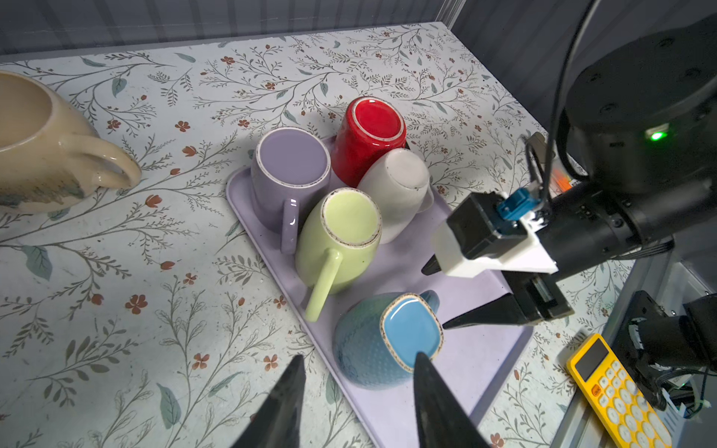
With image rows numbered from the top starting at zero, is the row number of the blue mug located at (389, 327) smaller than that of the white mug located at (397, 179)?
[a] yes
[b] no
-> [b] no
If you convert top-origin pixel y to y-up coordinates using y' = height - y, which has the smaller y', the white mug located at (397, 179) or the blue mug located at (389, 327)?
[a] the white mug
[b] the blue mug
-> [b] the blue mug
